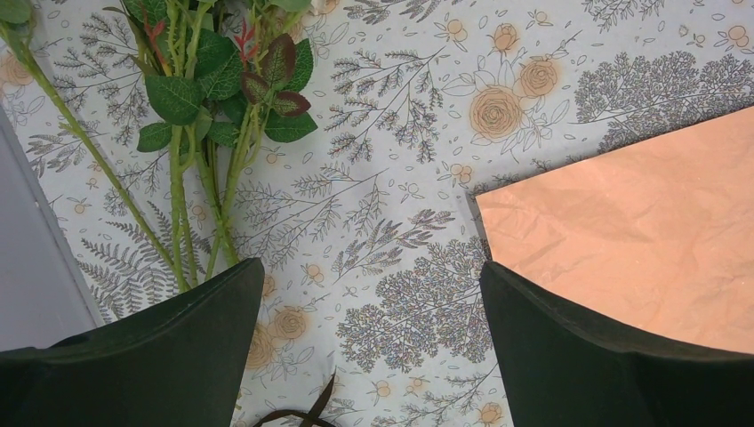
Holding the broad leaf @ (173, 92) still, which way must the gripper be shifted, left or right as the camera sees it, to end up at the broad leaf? left
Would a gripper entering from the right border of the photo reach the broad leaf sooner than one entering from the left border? no
